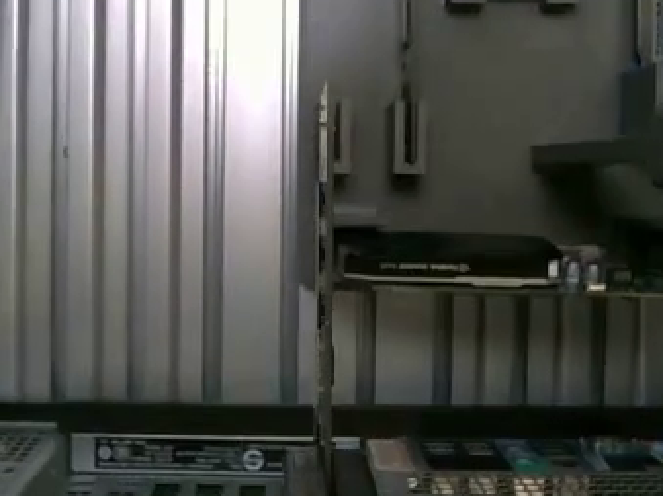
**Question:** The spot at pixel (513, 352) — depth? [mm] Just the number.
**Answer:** 411

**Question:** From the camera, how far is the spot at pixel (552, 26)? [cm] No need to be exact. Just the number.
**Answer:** 39

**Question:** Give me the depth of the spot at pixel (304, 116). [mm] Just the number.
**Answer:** 387

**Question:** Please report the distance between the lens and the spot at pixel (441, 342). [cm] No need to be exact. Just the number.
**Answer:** 41

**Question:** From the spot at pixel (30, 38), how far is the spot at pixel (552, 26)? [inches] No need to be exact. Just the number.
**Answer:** 10

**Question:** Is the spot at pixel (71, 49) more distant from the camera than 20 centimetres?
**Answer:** Yes.

